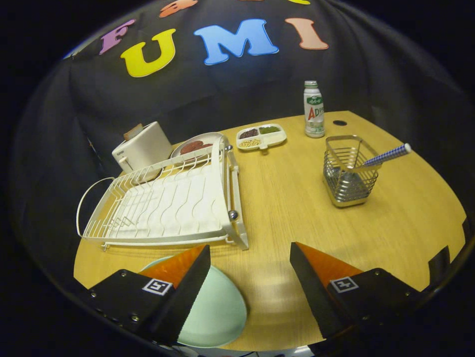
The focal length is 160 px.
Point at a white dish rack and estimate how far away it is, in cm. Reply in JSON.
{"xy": [167, 207], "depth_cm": 33.3}
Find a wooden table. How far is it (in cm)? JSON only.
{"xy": [287, 207], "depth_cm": 27.3}
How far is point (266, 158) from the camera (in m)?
0.407
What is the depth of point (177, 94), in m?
0.614
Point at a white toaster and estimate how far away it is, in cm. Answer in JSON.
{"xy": [143, 147], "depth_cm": 41.9}
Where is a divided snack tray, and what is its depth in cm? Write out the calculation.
Location: (262, 137)
Edge pixels: (236, 142), (285, 133)
Apparent size = √((285 - 236)² + (142 - 133)²) = 50 px
Real size ≈ 15.6 cm
Distance = focal length × real size / apparent size = 160 × 15.6 / 50 = 49.9 cm
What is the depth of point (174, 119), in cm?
69.4
